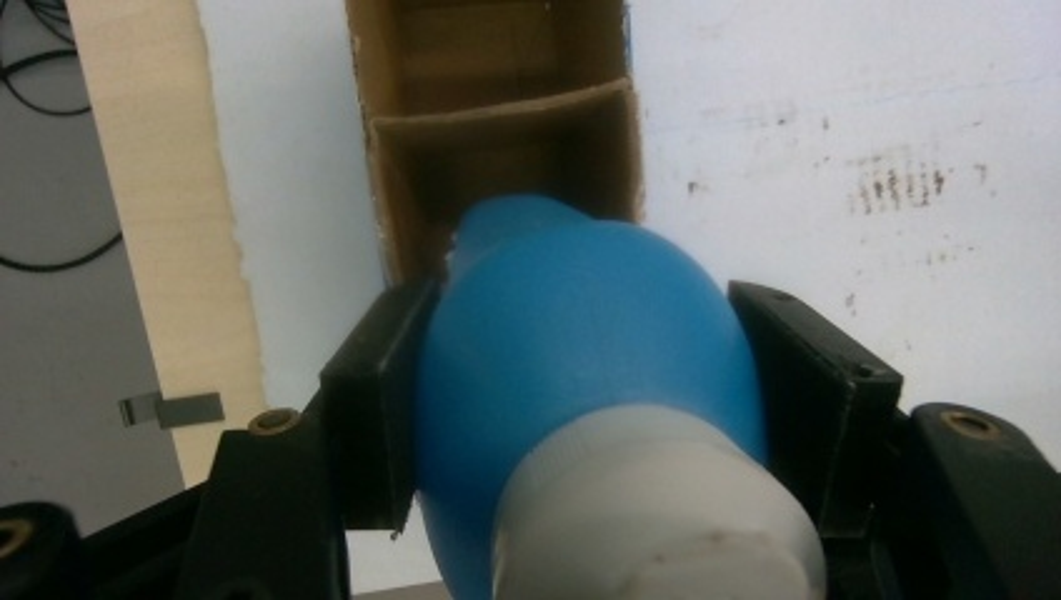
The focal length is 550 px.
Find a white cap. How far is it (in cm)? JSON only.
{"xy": [646, 516], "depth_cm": 5.4}
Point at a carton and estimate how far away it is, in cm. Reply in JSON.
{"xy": [506, 73], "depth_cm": 34.8}
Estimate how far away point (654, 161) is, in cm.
36.6
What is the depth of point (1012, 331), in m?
0.40
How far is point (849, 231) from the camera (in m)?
0.38
